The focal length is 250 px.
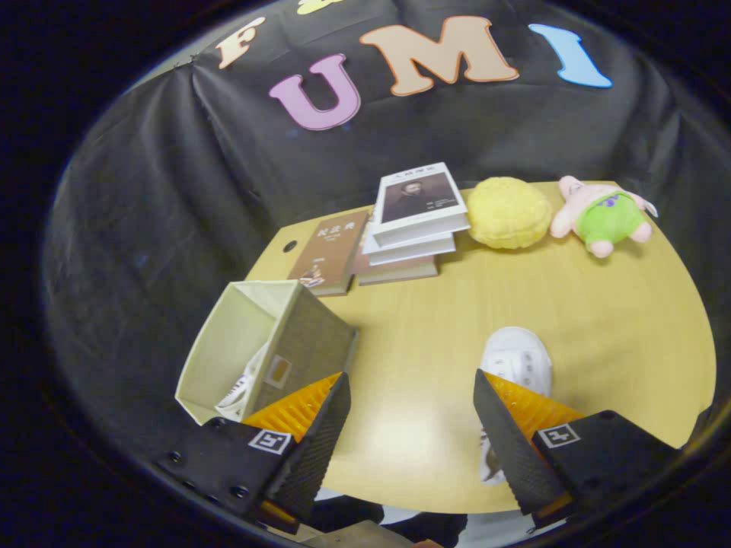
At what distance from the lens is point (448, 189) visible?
17.89 inches

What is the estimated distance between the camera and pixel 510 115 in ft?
1.539

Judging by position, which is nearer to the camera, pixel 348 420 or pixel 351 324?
pixel 348 420

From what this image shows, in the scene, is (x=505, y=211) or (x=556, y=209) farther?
(x=556, y=209)

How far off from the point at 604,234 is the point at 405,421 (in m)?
0.470

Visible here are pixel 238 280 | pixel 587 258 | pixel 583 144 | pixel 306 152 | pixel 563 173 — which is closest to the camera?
pixel 587 258

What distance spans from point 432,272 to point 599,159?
682 millimetres

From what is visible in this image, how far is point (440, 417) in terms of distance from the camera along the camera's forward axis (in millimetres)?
277

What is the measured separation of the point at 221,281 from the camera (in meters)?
0.885

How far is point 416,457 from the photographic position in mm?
247

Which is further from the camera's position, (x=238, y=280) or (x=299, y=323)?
(x=238, y=280)

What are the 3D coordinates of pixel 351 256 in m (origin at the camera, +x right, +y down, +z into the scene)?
(-0.033, -0.046, 0.566)

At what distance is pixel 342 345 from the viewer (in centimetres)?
40.5

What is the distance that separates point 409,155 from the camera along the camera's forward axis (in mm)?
702

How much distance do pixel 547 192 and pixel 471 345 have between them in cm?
52.8

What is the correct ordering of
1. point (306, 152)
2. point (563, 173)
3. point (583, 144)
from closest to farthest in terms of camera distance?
point (583, 144)
point (563, 173)
point (306, 152)

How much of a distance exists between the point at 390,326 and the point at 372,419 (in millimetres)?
185

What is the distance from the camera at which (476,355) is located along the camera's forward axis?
12.58 inches

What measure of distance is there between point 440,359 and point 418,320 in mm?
92

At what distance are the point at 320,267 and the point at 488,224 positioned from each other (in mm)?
377

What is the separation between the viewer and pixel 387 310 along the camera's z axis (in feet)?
1.485

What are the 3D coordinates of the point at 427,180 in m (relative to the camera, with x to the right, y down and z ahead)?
(0.132, -0.246, 0.521)

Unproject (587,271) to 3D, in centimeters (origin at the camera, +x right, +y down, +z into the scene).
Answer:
(37.6, -1.1, 30.4)
